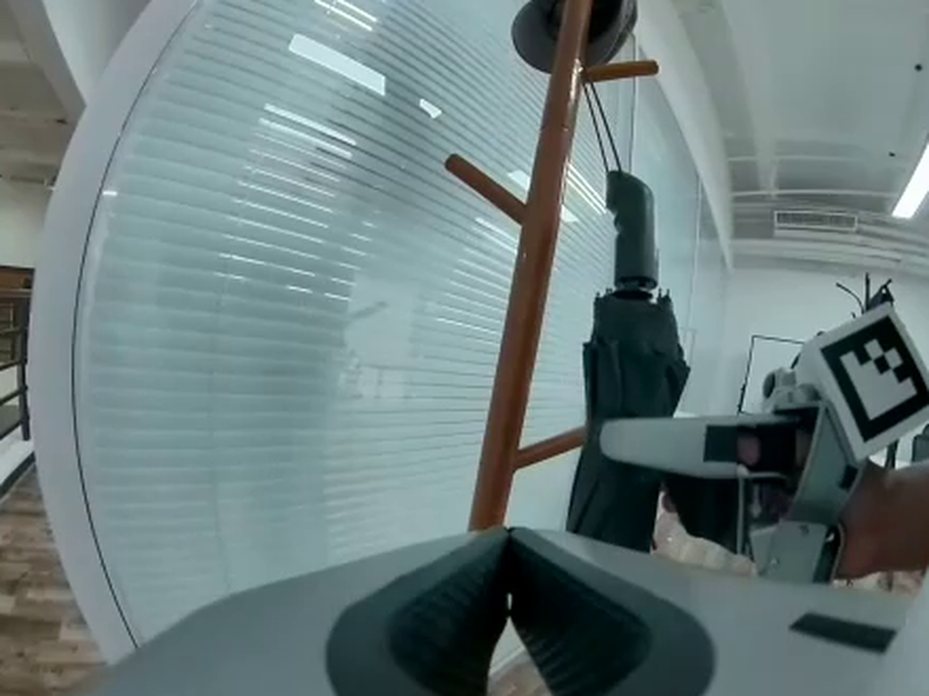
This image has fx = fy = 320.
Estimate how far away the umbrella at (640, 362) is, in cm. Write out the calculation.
True span: about 6.8 cm
Opposite edges: (583, 354), (688, 369)
Span in the image = sqrt((688 - 583)^2 + (369 - 354)^2) = 106 px
Depth = focal length * true span / span in the image = 320 * 6.8 / 106 = 20.5 cm
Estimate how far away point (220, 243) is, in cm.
26.7
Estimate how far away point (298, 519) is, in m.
0.384
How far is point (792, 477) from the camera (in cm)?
12.7
